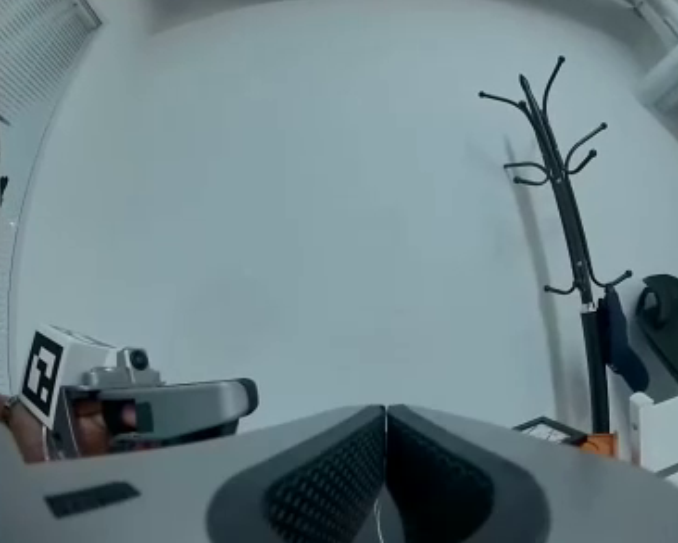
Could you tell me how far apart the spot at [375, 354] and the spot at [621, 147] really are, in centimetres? 144.5 cm.
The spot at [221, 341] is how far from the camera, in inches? 32.6 in.
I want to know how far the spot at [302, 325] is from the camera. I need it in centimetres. 81.6 cm.
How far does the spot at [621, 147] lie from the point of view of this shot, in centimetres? 81.9 cm.
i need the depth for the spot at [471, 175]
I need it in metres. 0.855 m.
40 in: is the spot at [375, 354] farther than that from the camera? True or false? False.
